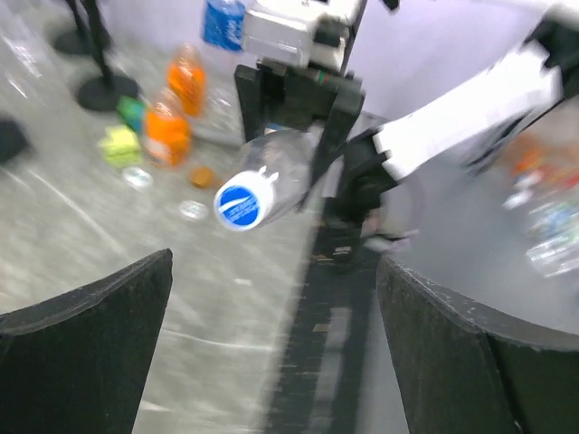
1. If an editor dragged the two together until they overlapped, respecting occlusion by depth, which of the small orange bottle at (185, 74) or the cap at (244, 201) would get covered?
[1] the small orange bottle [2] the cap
1
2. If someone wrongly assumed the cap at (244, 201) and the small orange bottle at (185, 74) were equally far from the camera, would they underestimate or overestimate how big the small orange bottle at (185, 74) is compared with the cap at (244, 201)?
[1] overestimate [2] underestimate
2
